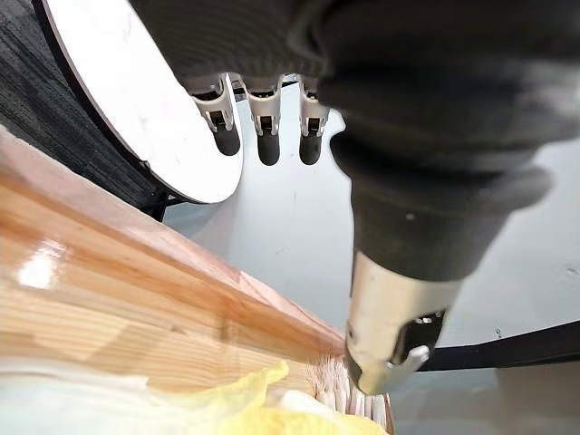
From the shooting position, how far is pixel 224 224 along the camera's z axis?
0.836 meters

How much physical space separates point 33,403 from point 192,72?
0.124m

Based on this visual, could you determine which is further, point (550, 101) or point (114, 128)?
point (114, 128)

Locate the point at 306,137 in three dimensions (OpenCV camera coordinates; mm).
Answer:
(6, -57, 176)

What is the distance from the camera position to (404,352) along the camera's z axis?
91mm

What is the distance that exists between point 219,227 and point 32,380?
0.753m

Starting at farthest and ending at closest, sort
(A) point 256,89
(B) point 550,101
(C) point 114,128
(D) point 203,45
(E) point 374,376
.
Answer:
1. (C) point 114,128
2. (A) point 256,89
3. (E) point 374,376
4. (D) point 203,45
5. (B) point 550,101

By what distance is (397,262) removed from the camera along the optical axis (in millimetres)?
71

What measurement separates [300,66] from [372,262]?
54mm

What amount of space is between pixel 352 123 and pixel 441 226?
3.1cm

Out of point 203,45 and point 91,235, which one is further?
point 91,235

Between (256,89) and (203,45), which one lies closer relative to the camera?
(203,45)

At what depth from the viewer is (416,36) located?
4.5 centimetres

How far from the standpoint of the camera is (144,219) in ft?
0.406

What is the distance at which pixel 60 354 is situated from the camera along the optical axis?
111 millimetres

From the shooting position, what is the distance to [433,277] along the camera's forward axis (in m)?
0.071

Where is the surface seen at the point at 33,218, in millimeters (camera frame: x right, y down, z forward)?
(-94, -3, 98)

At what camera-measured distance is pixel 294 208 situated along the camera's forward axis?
2.526ft

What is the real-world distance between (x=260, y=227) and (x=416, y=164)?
73.8 centimetres

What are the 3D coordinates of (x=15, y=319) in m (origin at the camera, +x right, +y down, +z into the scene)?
(-0.107, 0.035, 0.103)

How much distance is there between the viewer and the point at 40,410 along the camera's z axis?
95mm

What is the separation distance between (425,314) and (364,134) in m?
0.054

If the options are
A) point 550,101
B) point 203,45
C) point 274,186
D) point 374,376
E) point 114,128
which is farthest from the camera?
point 274,186
